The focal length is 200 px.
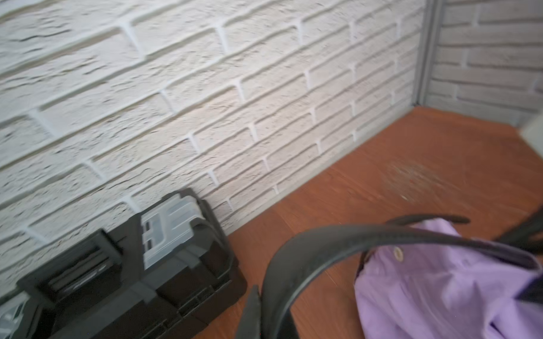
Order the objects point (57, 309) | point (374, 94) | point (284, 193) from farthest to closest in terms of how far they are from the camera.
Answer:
point (374, 94)
point (284, 193)
point (57, 309)

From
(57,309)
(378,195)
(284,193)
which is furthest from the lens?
(284,193)

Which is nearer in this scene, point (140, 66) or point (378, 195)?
point (140, 66)

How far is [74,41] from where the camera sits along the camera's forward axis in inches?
11.40

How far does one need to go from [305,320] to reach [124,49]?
1.692 ft

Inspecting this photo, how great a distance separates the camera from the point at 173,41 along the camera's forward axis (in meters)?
0.34

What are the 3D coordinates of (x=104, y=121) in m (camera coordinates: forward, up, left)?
(0.343, 0.077, 0.288)

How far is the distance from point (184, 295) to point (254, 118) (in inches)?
14.13

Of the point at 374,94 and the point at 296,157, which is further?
the point at 374,94

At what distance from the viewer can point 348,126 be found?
0.64m

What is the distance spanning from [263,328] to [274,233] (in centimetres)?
43.8

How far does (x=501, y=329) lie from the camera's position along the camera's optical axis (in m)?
0.16

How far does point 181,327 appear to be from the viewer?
327mm

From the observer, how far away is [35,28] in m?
0.27

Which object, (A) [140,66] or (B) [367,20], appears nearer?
(A) [140,66]

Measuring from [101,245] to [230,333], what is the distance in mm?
266

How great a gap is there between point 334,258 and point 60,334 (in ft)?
1.30

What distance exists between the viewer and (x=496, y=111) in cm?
57.3

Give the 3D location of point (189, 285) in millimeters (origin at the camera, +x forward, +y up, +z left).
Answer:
(303, -169, 127)

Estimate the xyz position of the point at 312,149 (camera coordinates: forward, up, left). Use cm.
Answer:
(60.9, 5.5, -12.2)

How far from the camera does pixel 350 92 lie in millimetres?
592

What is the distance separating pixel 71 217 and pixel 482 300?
600 mm

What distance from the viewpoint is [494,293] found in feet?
0.53
